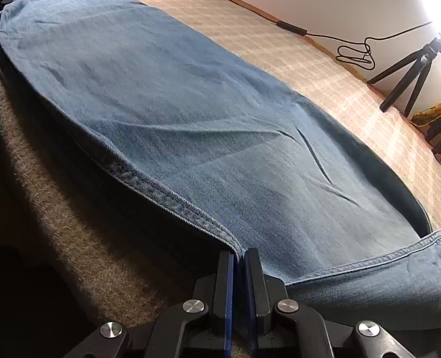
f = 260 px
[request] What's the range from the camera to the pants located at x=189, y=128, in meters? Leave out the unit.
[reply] 0.188
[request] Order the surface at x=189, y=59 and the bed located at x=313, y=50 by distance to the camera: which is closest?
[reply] surface at x=189, y=59
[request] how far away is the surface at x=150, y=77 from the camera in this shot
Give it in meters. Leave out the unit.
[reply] 0.216
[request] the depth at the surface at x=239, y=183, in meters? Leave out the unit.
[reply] 0.174
